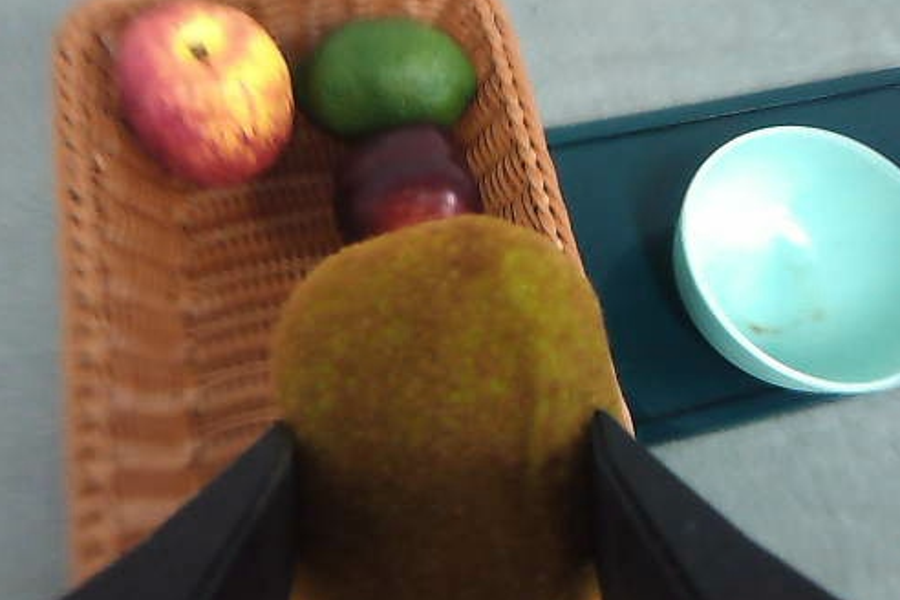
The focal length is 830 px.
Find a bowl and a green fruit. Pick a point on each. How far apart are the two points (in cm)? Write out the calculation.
Bowl: pixel (816, 258), depth ≈ 41.2 cm
Green fruit: pixel (381, 72), depth ≈ 36.4 cm
Difference in the image plane ≈ 22.7 cm
Depth difference = 41.2 - 36.4 = 4.8 cm
Total distance = √(difference in the image plane² + depth difference²) = √(22.7² + 4.8²) = 23.2 cm
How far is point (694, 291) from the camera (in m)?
0.356
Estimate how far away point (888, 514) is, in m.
0.375
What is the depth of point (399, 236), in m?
0.124
